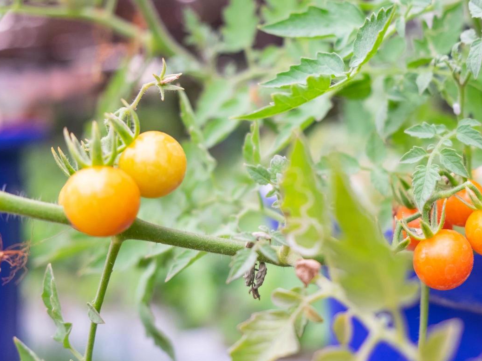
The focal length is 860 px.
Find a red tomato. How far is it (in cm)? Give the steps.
Pixel: (443, 260)
Opposite edges: (420, 280), (467, 241)
Span in the image = sqrt((467 - 420)**2 + (280 - 241)**2) = 61 px
Real span ~ 2.2 cm
Distance = focal length * real span / span in the image = 860 * 2.2 / 61 = 31.0 cm
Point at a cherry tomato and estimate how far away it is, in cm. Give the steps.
Pixel: (100, 200)
Opposite edges: (58, 197), (140, 204)
Span in the image = sqrt((140 - 58)**2 + (204 - 197)**2) = 82 px
Real span ~ 2.7 cm
Distance = focal length * real span / span in the image = 860 * 2.7 / 82 = 28.3 cm
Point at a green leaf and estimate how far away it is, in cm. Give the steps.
Pixel: (364, 256)
Opposite edges: (334, 170), (388, 308)
Span in the image = sqrt((388 - 334)**2 + (308 - 170)**2) = 148 px
Real span ~ 4.2 cm
Distance = focal length * real span / span in the image = 860 * 4.2 / 148 = 24.4 cm
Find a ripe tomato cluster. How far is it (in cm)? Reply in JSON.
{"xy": [458, 248], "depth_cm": 31.2}
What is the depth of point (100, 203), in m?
0.28
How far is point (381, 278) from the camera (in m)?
0.24
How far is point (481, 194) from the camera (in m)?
0.33
